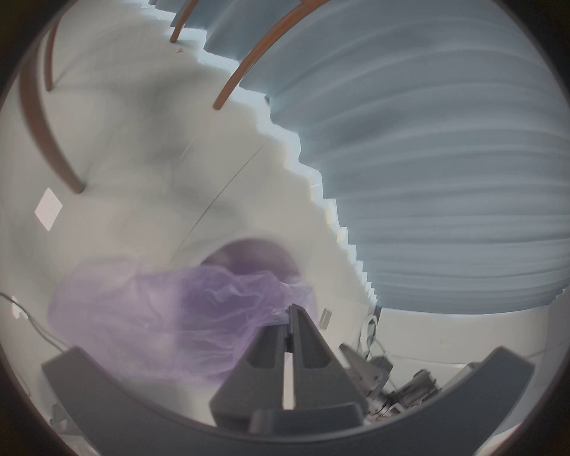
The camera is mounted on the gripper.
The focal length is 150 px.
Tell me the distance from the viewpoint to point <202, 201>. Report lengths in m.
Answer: It's about 0.366 m away.
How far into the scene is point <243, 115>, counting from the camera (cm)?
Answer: Roughly 45.3 cm from the viewpoint.
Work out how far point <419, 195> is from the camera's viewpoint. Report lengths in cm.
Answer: The camera is 52.5 cm from point <419, 195>.
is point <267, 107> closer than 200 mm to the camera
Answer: no
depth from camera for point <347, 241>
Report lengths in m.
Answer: Roughly 0.990 m from the viewpoint.
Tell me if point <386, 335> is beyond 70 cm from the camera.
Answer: yes
